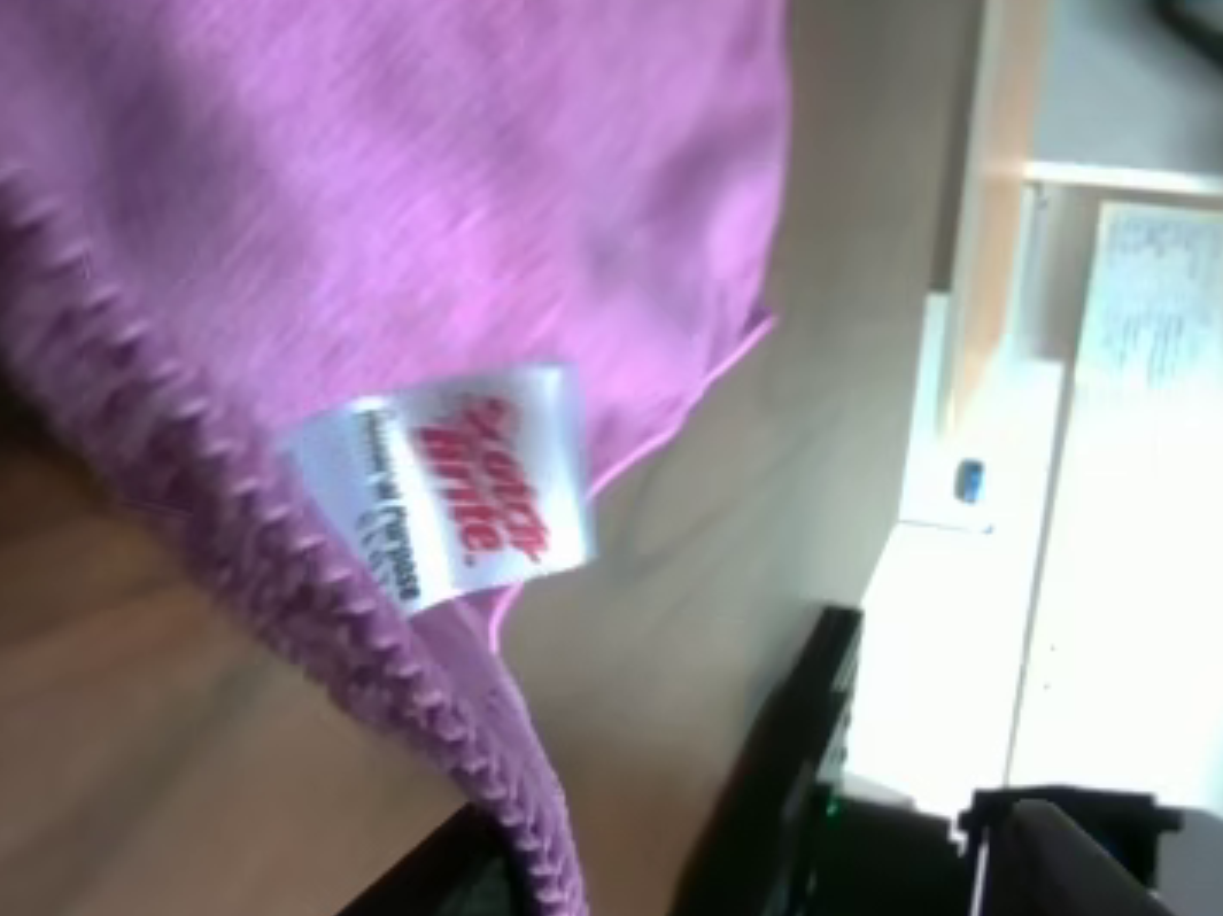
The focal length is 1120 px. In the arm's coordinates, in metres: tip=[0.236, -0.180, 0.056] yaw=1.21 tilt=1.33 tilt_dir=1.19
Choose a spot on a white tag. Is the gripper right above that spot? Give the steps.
White tag: at (442, 463)
Where the gripper would land: (31, 711)
Offset right in the picture ≈ 0.057 m
Offset up in the picture ≈ 0.001 m
Picture right, in the arm's axes = (cos(yaw), sin(yaw)) = (cos(1.21), sin(1.21)) = (0.353, 0.936)
Picture up, in the arm's axes = (-sin(yaw), cos(yaw)) = (-0.936, 0.353)
Move = offset right · picture right + offset up · picture up = 0.057 · (0.353, 0.936) + 0.001 · (-0.936, 0.353) = (0.019, 0.054) m
Target = tip + move = (0.236, -0.180) + (0.019, 0.054) = (0.255, -0.126) m
Length of the move = √(0.019² + 0.054²) = 0.057 m
Lined up (within 0.02 m)? 0.057 ≥ 0.02, so no
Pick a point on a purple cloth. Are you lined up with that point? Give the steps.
Purple cloth: at (311, 108)
Where the gripper would land: (31, 711)
Offset right in the picture ≈ 0.052 m
Offset up in the picture ≈ 0.050 m
Picture right, in the arm's axes = (cos(yaw), sin(yaw)) = (cos(1.21), sin(1.21)) = (0.353, 0.936)
Picture up, in the arm's axes = (-sin(yaw), cos(yaw)) = (-0.936, 0.353)
Move = offset right · picture right + offset up · picture up = 0.052 · (0.353, 0.936) + 0.050 · (-0.936, 0.353) = (-0.028, 0.066) m
Target = tip + move = (0.236, -0.180) + (-0.028, 0.066) = (0.208, -0.114) m
Length of the move = √((-0.028)² + 0.066²) = 0.072 m
Lined up (within 0.02 m)? 0.072 ≥ 0.02, so no
